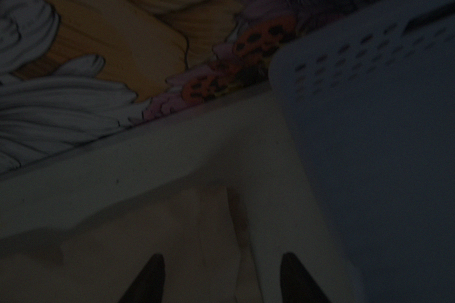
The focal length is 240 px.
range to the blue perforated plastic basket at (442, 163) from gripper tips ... 0.194 m
